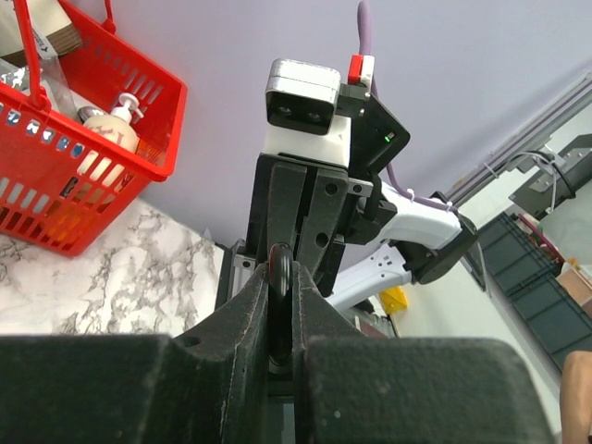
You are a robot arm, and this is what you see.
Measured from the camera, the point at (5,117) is 0.38 m away.
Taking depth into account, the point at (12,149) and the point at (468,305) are 2.75 m apart.
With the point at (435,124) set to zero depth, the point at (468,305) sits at 1.85 m.
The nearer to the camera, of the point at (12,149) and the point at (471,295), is the point at (12,149).
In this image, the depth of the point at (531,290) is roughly 2.25 m.
